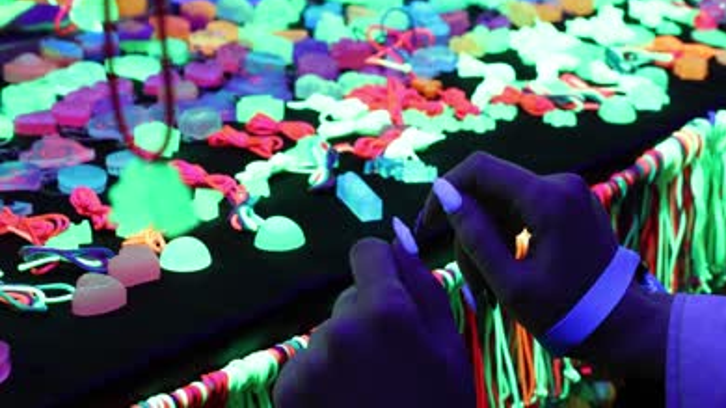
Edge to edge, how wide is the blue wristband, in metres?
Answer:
0.015
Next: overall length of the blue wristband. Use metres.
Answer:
0.063
